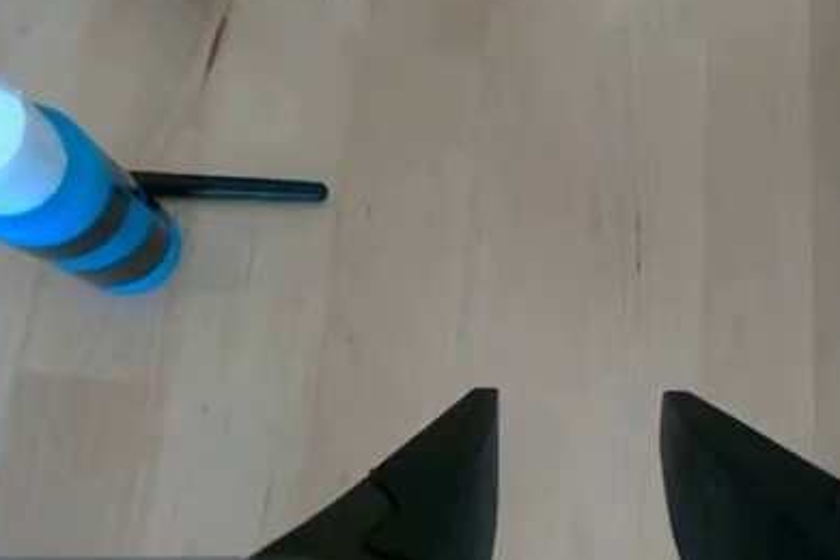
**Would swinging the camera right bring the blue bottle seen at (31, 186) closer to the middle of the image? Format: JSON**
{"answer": "no"}

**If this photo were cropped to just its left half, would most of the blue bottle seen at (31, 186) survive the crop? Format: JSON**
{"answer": "yes"}

